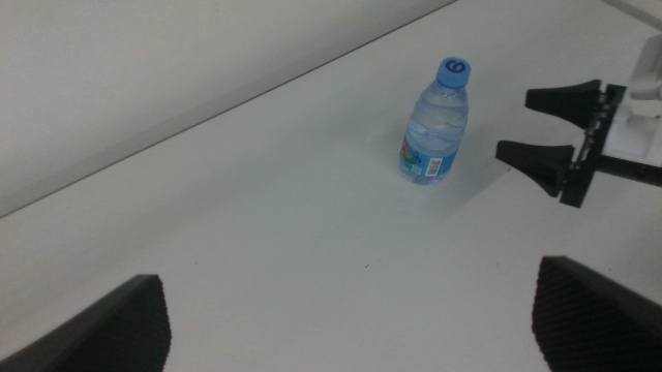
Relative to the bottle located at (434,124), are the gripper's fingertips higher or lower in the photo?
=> lower
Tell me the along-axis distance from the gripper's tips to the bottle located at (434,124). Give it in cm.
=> around 38.9 cm
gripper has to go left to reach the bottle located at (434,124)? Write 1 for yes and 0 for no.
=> 0
